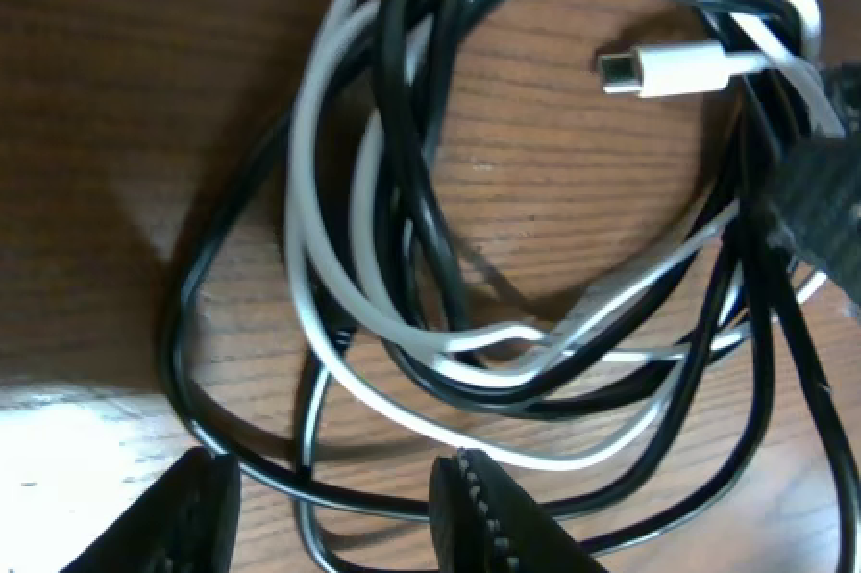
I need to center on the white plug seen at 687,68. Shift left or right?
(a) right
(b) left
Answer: a
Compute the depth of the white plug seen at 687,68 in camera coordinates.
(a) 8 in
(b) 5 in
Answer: b
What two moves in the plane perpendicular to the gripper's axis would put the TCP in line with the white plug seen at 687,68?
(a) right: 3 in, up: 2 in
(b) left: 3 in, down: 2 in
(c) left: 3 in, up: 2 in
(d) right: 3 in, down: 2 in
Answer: a
